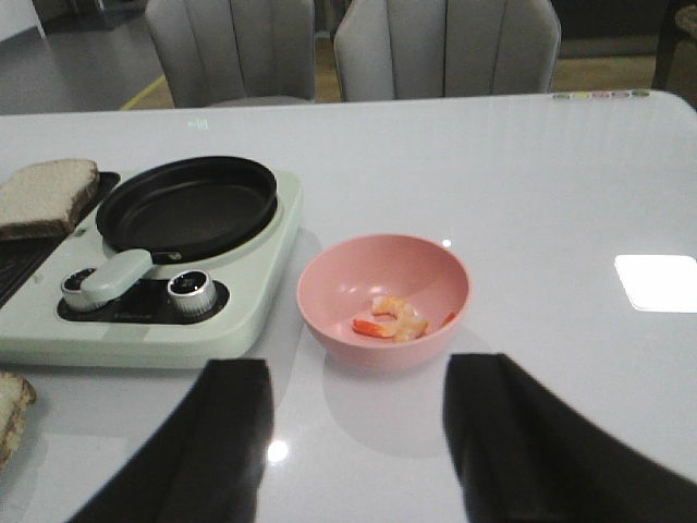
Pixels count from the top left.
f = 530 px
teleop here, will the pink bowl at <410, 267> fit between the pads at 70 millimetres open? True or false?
false
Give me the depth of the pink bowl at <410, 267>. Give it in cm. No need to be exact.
46 centimetres
